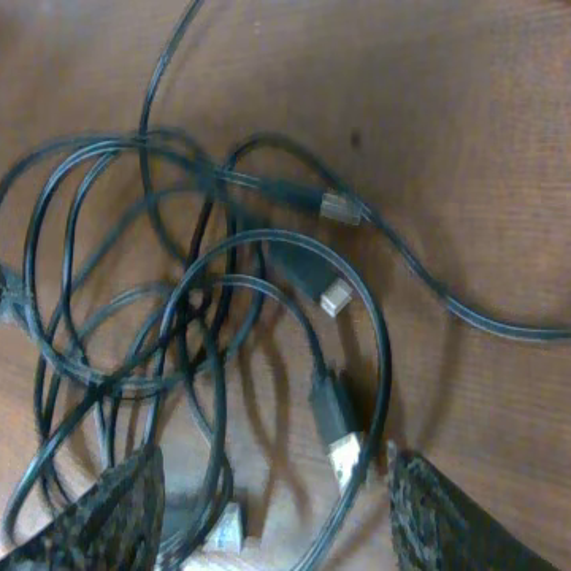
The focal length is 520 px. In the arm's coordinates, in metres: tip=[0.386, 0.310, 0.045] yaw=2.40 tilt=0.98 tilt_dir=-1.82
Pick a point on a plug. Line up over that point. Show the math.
Plug: pixel (327, 397)
Going straight down, the gripper lands at: (399, 479)
Gap right in the image ≈ -0.017 m
Gap up in the image ≈ 0.023 m
Image right, in the arm's axes = (cos(yaw), sin(yaw)) = (cos(2.40), sin(2.40)) = (-0.737, 0.675)
Image up, in the arm's axes = (-sin(yaw), cos(yaw)) = (-0.675, -0.737)
Move = gap right × image right + gap up × image up = -0.017 × (-0.737, 0.675) + 0.023 × (-0.675, -0.737) = (-0.003, -0.028) m
New position = tip + move = (0.386, 0.310) + (-0.003, -0.028) = (0.383, 0.282) m
Distance to move = √((-0.003)² + (-0.028)²) = 0.028 m
Lined up already (within 0.02 m)? 0.028 ≥ 0.02, so no
